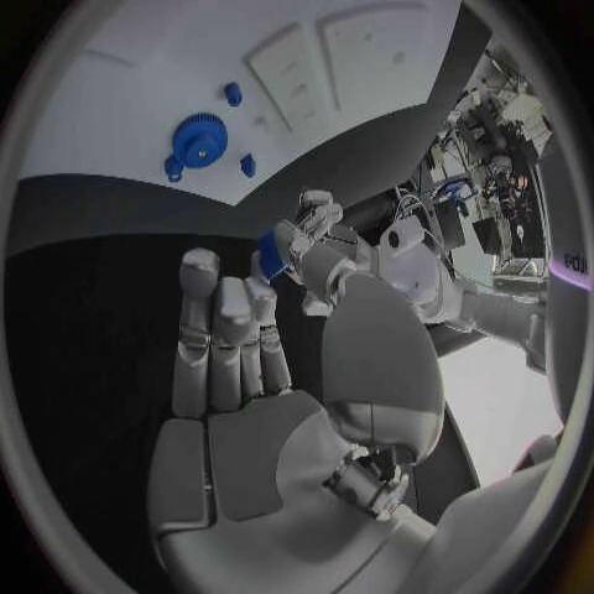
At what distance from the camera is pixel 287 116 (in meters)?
0.155

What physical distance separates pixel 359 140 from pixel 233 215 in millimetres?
300

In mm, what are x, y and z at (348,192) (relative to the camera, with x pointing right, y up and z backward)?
(177, 260, -471)

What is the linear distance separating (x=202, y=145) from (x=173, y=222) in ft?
0.655

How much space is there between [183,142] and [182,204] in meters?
0.141

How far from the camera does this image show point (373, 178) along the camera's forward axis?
41.3 cm

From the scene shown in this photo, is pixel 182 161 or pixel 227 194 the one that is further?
pixel 227 194

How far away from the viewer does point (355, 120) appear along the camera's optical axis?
0.187 metres

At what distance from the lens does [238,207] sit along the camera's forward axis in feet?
1.108

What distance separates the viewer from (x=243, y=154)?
192 millimetres

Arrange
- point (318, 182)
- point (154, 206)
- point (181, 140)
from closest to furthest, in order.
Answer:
point (181, 140)
point (154, 206)
point (318, 182)

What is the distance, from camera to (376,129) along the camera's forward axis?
0.214 metres

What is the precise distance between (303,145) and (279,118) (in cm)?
7.2

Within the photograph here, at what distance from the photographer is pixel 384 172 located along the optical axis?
0.390 meters

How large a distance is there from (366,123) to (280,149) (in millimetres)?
145

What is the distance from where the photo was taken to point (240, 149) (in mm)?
182

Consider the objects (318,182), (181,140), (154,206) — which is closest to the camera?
(181,140)

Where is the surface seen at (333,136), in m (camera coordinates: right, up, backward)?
(0.065, 0.202, -0.214)

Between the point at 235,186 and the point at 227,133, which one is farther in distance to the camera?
the point at 235,186

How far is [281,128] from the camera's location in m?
0.173

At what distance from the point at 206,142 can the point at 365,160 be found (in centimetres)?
33.7

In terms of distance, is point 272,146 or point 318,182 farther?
point 318,182

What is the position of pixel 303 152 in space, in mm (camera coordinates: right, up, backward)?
(19, 187, -235)
